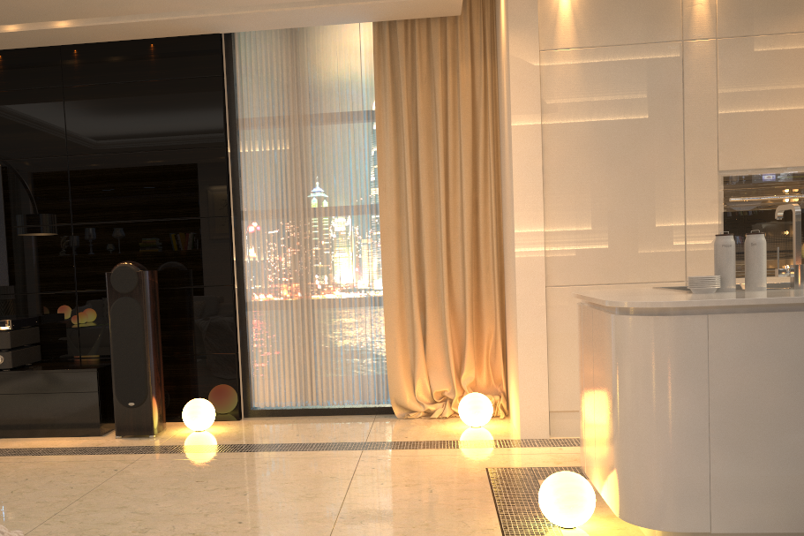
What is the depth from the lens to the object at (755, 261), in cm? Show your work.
Edges: (755, 230), (755, 291)
Actual span across the view ≈ 22.1 cm
Span in pixels = 291 - 230 = 61 px
Focal length ≈ 780 px
Distance from the camera = focal length × actual span / span in pixels = 780 × 22.1 / 61 = 282.6 cm
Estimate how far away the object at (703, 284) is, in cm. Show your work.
Edges: (687, 285), (720, 283)
Actual span across the view ≈ 11.9 cm
Span in pixels = √((720 - 687)² + (285 - 283)²) = 33 px
Distance from the camera = focal length × actual span / span in pixels = 780 × 11.9 / 33 = 281.3 cm
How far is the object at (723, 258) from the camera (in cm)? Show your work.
Edges: (725, 232), (724, 292)
Actual span across the view ≈ 21.8 cm
Span in pixels = √((725 - 724)² + (292 - 232)²) = 60 px
Distance from the camera = focal length × actual span / span in pixels = 780 × 21.8 / 60 = 283.4 cm
